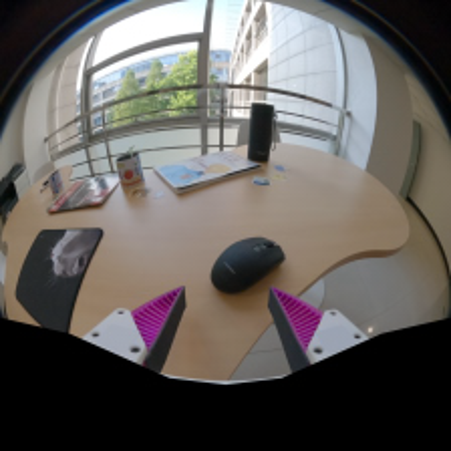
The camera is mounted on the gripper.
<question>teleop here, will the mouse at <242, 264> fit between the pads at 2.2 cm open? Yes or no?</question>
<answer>no</answer>
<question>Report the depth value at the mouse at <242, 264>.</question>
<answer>It's roughly 20.6 cm from the lens.</answer>
